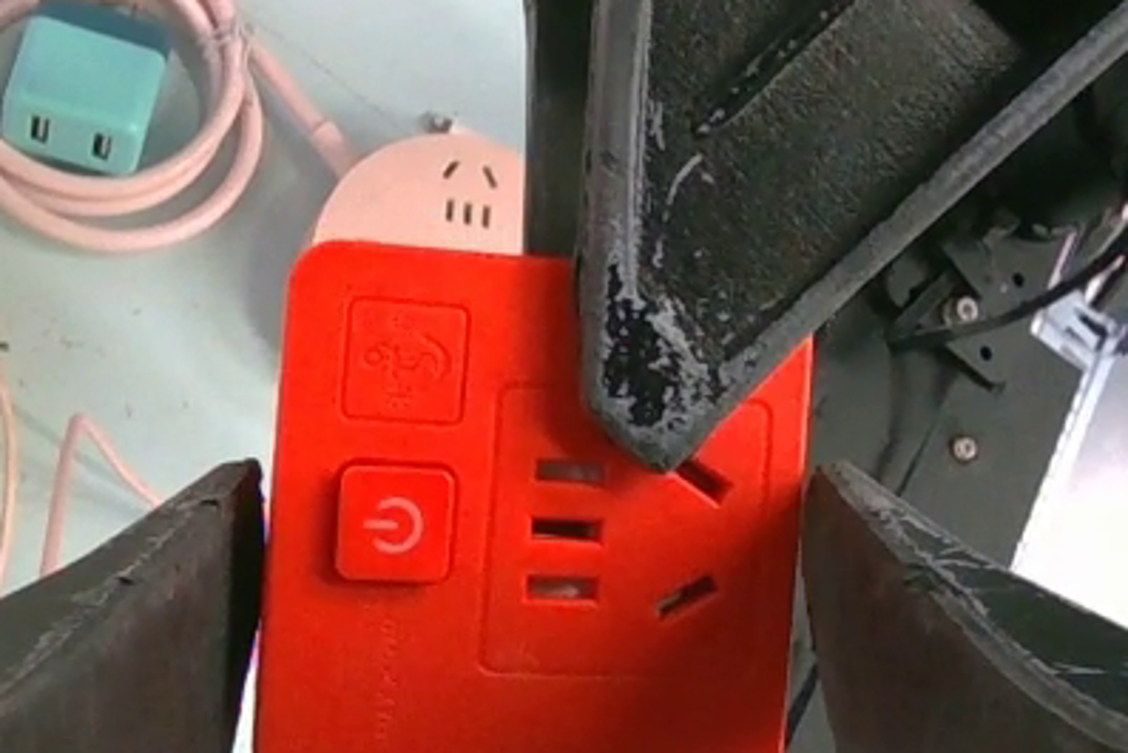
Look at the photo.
If a laser dot intended for the teal cube @ (x=83, y=100) fell on the red cube @ (x=473, y=697), would the dot be off to the right or left of where it should be?
1: right
2: left
-> 1
Camera's view: is leftward or rightward the way to push the red cube @ (x=473, y=697) so it ends up touching the teal cube @ (x=83, y=100)?
1: leftward
2: rightward
-> 1
Is the claim 'the red cube @ (x=473, y=697) is nearer the camera than the teal cube @ (x=83, y=100)' false?
1: yes
2: no
-> 2
Using a camera frame where z increases straight out from the lens, is the z value of the red cube @ (x=473, y=697) smaller than that of the teal cube @ (x=83, y=100)?
1: no
2: yes
-> 2
